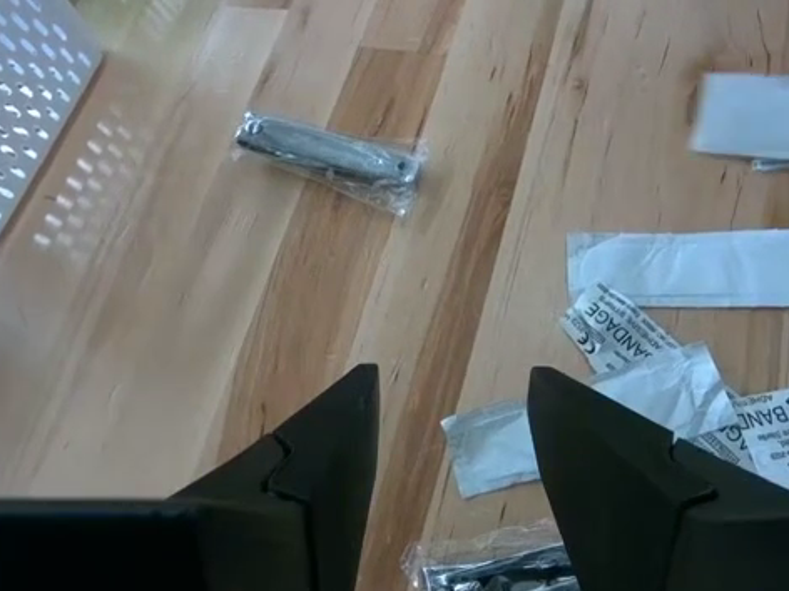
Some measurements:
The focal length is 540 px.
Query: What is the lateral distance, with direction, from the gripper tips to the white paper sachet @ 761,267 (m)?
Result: Right by 0.111 meters.
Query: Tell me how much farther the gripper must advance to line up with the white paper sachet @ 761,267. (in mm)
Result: About 81 millimeters.
